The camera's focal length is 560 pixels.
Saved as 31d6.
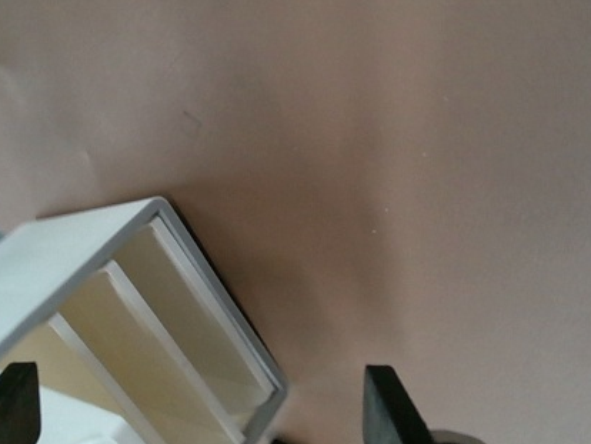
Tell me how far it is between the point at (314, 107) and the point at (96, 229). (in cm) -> 27.6 cm
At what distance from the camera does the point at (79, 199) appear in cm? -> 65.2 cm
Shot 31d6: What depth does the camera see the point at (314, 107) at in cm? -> 38.0 cm
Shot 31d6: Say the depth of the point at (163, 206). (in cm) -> 52.9 cm
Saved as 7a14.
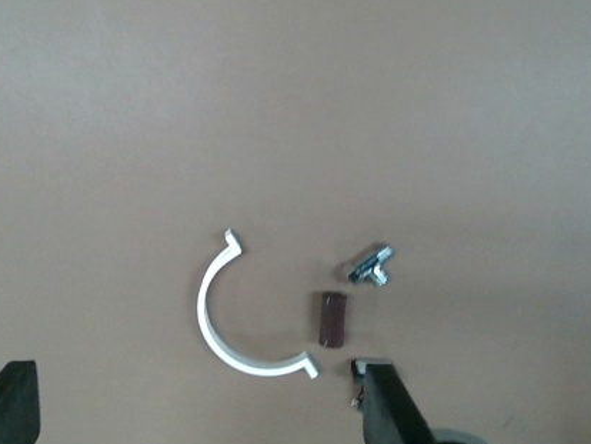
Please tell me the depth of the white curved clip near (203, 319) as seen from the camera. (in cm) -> 64.8 cm
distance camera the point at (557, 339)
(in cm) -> 70.1 cm
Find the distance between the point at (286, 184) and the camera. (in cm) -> 64.8 cm
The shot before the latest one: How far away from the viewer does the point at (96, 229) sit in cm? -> 53.5 cm
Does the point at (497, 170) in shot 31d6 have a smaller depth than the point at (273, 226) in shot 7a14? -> yes
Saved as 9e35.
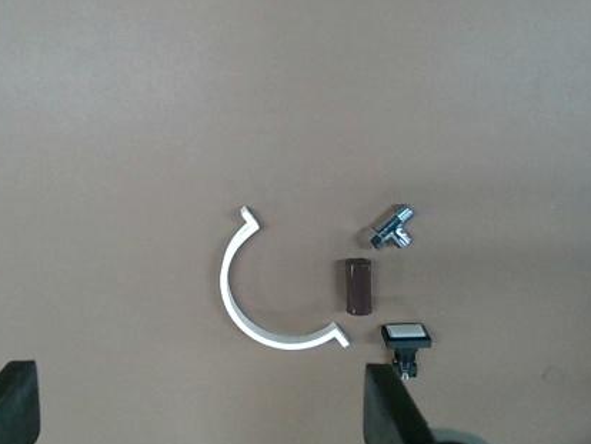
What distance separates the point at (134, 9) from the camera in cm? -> 58.9 cm
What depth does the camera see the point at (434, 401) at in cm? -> 70.1 cm
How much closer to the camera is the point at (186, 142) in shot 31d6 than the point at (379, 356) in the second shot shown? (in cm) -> 21.3 cm
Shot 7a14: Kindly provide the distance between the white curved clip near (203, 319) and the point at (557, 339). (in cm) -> 42.1 cm
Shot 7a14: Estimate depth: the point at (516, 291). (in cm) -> 68.8 cm
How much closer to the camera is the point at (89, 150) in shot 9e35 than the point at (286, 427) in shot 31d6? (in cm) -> 9.9 cm
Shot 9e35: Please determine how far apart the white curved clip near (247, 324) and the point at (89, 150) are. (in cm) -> 27.4 cm
